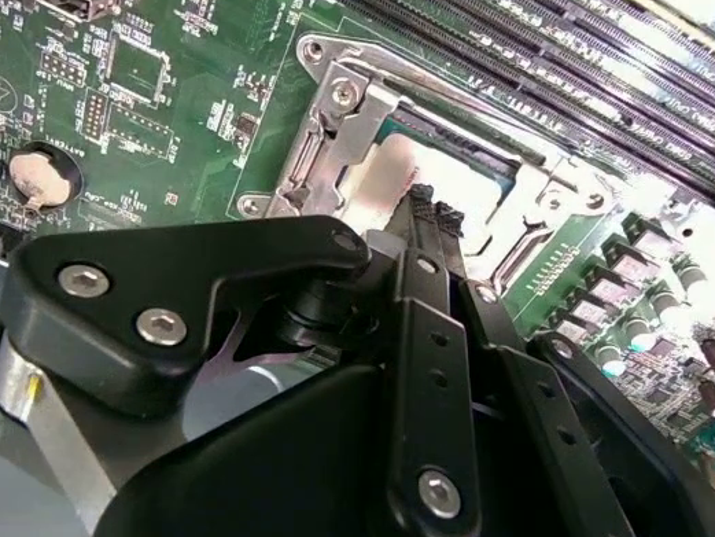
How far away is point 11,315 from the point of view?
7.1 centimetres

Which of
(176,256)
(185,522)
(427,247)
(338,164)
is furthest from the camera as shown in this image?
(338,164)

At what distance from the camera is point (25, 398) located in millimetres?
75

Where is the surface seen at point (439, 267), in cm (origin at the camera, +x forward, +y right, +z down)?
(12.5, 1.9, 0.0)

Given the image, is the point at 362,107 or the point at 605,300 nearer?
the point at 362,107

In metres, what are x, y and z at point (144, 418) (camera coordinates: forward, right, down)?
(0.073, -0.028, 0.020)

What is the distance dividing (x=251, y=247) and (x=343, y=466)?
0.043 meters

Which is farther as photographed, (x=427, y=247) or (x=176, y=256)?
(x=427, y=247)

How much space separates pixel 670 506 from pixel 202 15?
0.511 feet

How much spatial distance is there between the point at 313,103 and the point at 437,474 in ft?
0.380

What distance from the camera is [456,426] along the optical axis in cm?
7.3

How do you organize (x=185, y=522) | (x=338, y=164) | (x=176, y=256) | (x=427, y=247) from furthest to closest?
(x=338, y=164), (x=427, y=247), (x=176, y=256), (x=185, y=522)

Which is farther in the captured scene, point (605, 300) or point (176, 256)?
point (605, 300)

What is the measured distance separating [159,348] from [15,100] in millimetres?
146

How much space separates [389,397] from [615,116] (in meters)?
0.113

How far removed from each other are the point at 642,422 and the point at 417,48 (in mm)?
105

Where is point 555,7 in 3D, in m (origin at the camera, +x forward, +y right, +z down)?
(0.132, 0.049, -0.065)

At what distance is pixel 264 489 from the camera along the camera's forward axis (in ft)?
0.203

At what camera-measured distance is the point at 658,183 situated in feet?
0.513

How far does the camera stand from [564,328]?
0.608 ft

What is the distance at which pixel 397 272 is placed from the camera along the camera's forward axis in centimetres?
11.3

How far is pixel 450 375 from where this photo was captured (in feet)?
0.273

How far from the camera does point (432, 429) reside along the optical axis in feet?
0.233
